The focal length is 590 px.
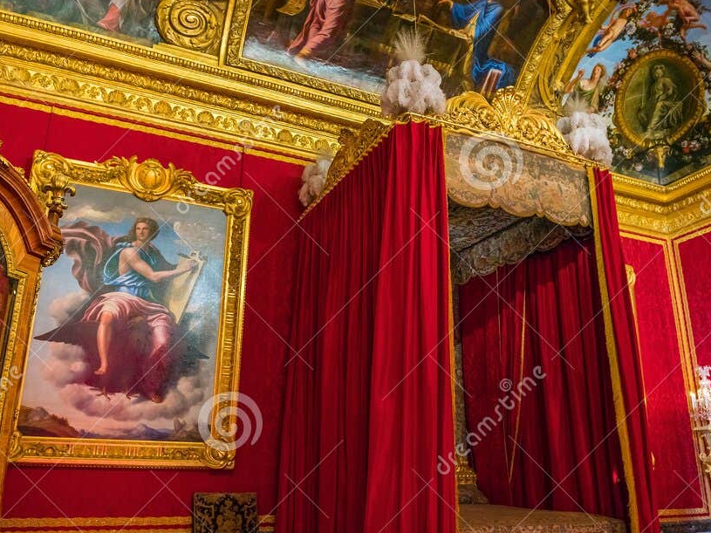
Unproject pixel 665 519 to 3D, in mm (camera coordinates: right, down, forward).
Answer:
(3826, 3136, 6978)

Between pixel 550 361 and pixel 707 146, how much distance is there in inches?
182

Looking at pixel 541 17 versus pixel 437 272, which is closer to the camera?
pixel 437 272

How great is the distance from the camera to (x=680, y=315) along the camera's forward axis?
26.7 feet

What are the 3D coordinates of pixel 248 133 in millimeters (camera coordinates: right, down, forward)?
(-1136, -1392, 6379)

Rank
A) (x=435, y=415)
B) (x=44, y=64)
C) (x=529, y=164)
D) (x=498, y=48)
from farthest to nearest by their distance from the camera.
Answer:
(x=498, y=48) > (x=44, y=64) > (x=529, y=164) > (x=435, y=415)

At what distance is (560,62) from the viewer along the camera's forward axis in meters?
7.14

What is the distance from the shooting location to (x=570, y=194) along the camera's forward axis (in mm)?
4762

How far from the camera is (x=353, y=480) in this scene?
12.9 feet

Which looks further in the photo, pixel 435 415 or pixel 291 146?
pixel 291 146

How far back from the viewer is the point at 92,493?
15.8 feet

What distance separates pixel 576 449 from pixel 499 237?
2.11 meters

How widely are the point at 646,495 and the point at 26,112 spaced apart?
625cm

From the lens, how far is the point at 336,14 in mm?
6312

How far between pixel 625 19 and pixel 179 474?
22.7ft

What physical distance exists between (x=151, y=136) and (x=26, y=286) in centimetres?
391

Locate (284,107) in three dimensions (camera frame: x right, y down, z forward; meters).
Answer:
(-0.76, -1.69, 6.50)

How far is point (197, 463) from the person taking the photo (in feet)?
16.9

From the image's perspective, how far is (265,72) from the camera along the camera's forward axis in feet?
21.0

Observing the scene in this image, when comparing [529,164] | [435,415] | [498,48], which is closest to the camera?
[435,415]

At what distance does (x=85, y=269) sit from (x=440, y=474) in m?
3.66

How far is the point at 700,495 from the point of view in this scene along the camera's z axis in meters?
7.24

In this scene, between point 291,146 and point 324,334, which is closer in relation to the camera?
point 324,334
